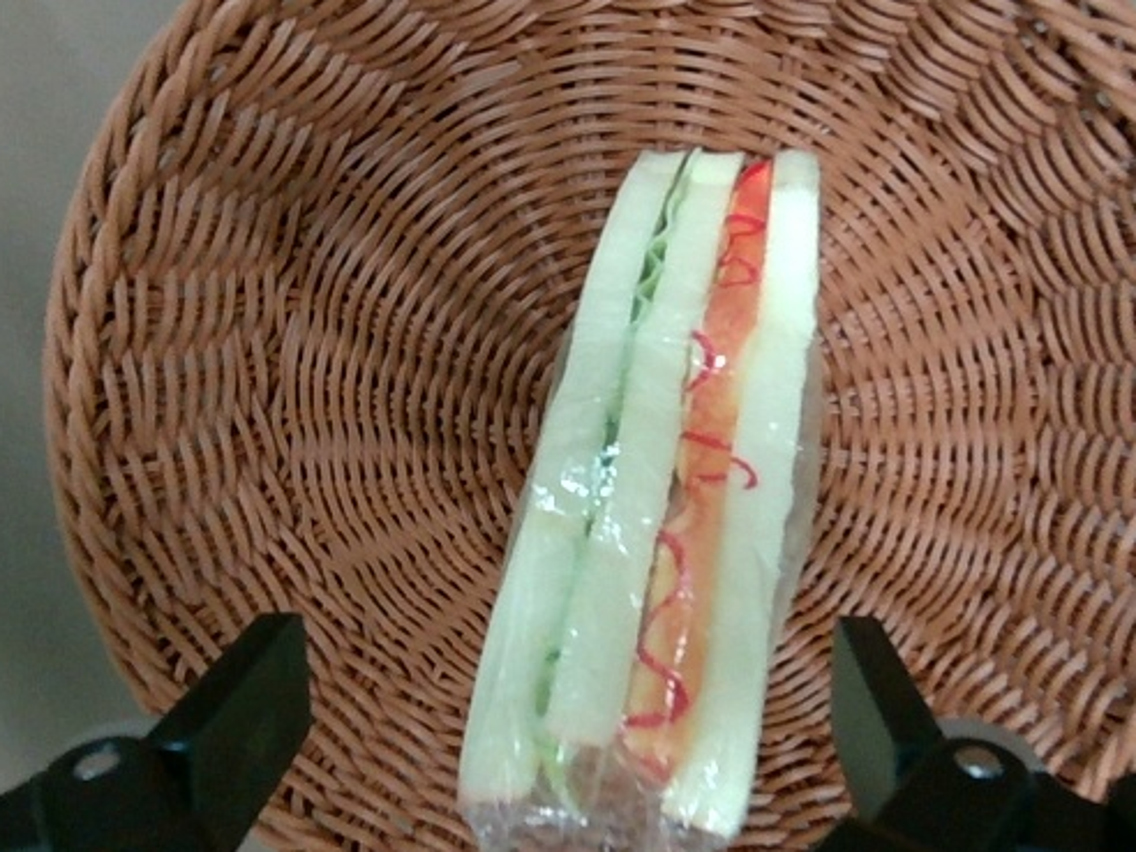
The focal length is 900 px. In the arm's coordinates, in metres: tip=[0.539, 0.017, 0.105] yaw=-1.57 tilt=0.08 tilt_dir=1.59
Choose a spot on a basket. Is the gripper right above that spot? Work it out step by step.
Basket: at (352, 174)
Spot straight below the gripper: (577, 628)
Error right in the image ≈ -0.075 m
Error up in the image ≈ 0.083 m
Image right, in the arm's axes = (cos(yaw), sin(yaw)) = (cos(-1.57), sin(-1.57)) = (0.001, -1.000)
Image up, in the arm's axes = (-sin(yaw), cos(yaw)) = (1.000, 0.001)
Move = error right × image right + error up × image up = -0.075 × (0.001, -1.000) + 0.083 × (1.000, 0.001) = (0.083, 0.075) m
Target = tip + move = (0.539, 0.017) + (0.083, 0.075) = (0.622, 0.092) m
Length of the move = √(0.083² + 0.075²) = 0.112 m
Lined up (within 0.02 m)? 0.112 ≥ 0.02, so no
